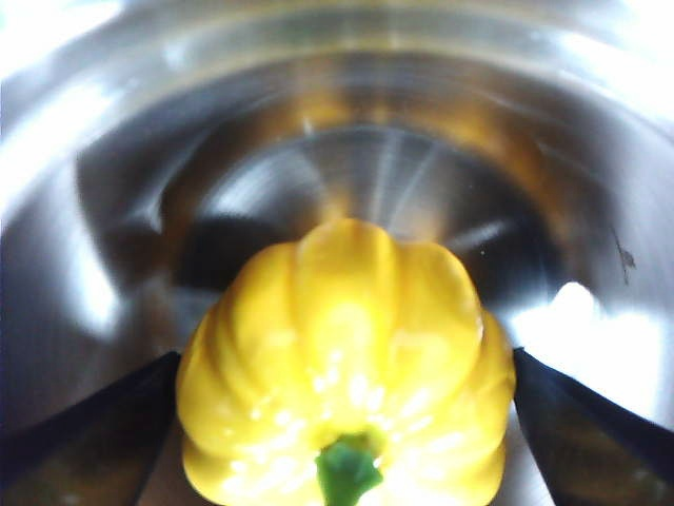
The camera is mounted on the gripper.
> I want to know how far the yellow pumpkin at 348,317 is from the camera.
approximately 8.7cm
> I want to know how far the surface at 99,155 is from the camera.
approximately 12.7cm
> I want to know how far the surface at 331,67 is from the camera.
approximately 12.7cm
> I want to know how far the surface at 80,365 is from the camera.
approximately 12.7cm
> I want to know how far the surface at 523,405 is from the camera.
approximately 11.3cm
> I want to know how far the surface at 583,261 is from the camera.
approximately 14.6cm
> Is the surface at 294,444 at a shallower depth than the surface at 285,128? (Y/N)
Y
